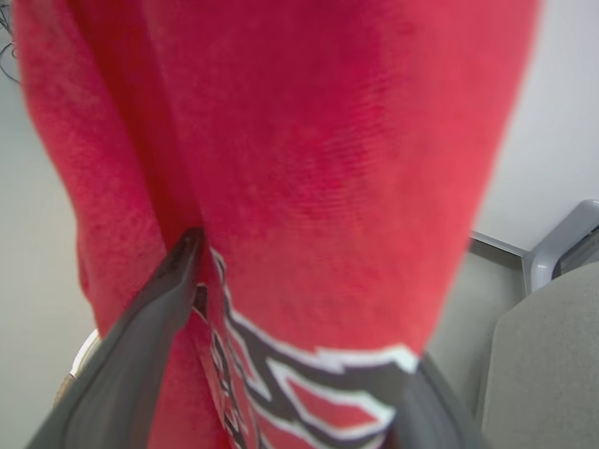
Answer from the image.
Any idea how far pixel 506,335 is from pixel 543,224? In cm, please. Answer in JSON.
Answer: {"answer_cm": 29.2}
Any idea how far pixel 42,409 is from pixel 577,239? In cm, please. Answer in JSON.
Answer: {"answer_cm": 97.3}
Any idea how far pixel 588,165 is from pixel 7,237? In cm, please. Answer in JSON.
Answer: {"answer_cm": 113.6}
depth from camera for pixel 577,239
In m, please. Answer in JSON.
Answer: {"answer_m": 0.612}
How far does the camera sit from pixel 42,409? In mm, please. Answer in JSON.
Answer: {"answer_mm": 412}
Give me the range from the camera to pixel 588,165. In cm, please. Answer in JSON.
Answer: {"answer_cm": 52.8}
